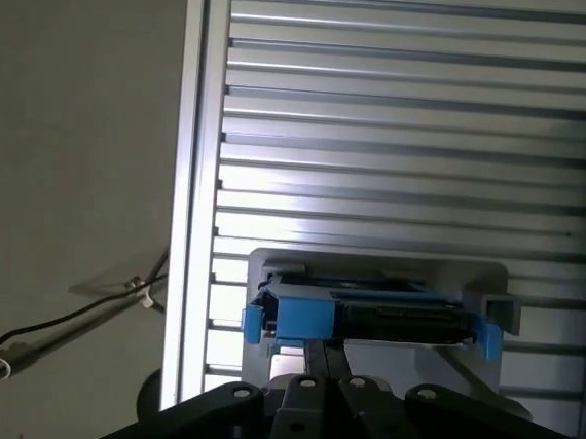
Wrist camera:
Q1. Need depth of the spot at pixel column 561, row 169 from the camera.
A1. 34 centimetres

Q2. Need depth of the spot at pixel column 203, row 124 from the camera.
A2. 35 centimetres

Q3. Need depth of the spot at pixel column 115, row 87 from the camera.
A3. 116 centimetres

Q4. Need depth of the spot at pixel column 87, row 436 from the camera.
A4. 115 centimetres

Q5. Need depth of the spot at pixel column 354, row 110 from the camera.
A5. 34 centimetres

Q6. Need depth of the spot at pixel column 62, row 123 from the camera.
A6. 117 centimetres

Q7. Does the gap between the lens and the spot at pixel column 288, row 84 exceed 80 centimetres? (yes/no)
A7. no

